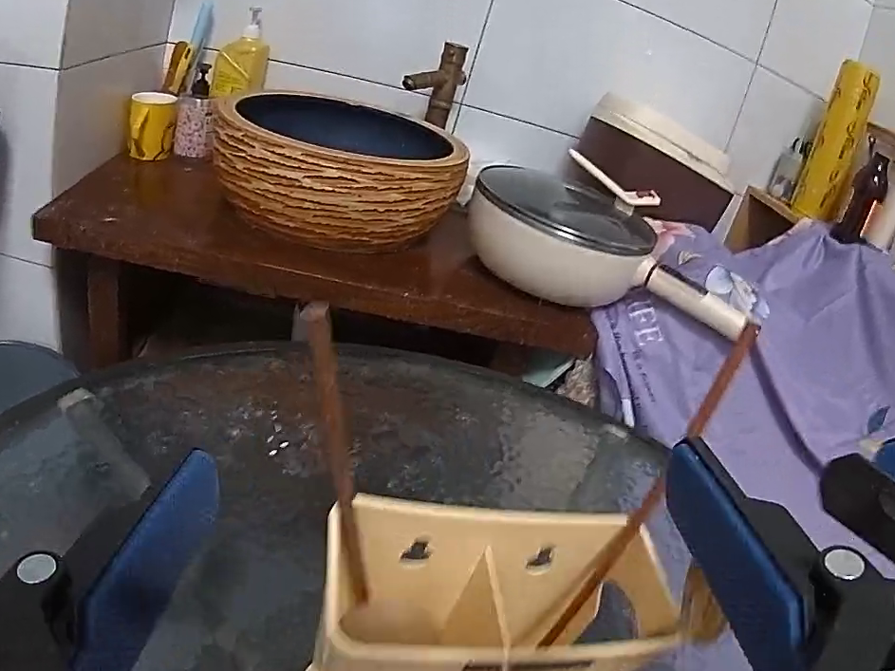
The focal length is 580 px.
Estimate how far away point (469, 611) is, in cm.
23.6
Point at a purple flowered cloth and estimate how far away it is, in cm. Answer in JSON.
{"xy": [872, 364], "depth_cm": 74.2}
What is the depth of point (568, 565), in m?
0.253
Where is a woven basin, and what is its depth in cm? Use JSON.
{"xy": [341, 163], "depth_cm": 68.1}
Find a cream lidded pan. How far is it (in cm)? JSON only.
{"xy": [559, 230], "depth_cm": 73.5}
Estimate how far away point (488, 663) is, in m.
0.173
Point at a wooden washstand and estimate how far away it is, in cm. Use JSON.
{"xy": [217, 230], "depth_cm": 74.1}
